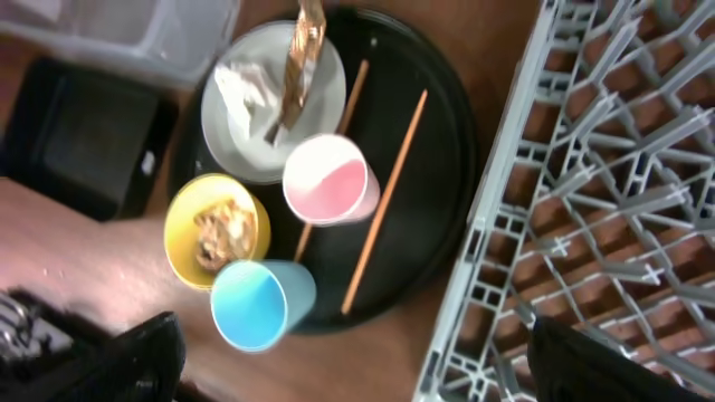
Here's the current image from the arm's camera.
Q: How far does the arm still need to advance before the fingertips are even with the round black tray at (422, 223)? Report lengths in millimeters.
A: 249 millimeters.
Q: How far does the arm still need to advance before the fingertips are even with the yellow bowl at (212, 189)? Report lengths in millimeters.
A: 297 millimeters.
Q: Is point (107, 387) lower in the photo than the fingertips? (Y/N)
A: Y.
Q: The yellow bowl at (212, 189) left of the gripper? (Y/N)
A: Y
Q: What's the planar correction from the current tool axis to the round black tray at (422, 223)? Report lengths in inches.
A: Shift 2.6 inches to the right and 4.0 inches down.
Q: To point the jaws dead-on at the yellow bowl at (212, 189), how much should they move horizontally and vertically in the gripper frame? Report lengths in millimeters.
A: The in-plane displacement from the gripper axis to the yellow bowl at (212, 189) amounts to 159 millimeters to the left and 85 millimeters down.
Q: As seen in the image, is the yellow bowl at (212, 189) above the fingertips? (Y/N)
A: Y.
